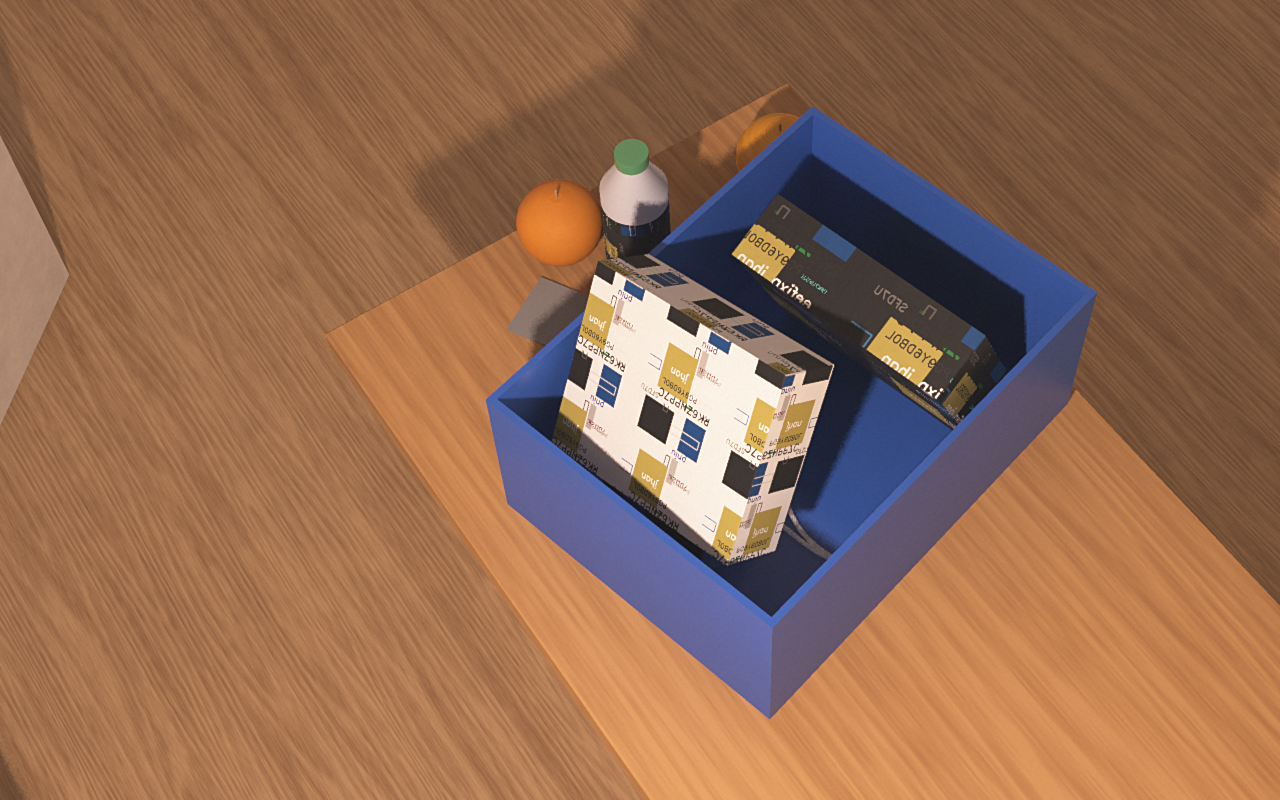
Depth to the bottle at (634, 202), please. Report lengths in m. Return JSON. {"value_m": 1.71}
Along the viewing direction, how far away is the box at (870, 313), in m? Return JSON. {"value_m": 1.57}
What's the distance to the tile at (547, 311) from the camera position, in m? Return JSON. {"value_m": 1.80}
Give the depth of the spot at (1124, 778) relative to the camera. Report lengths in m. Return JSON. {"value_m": 1.54}
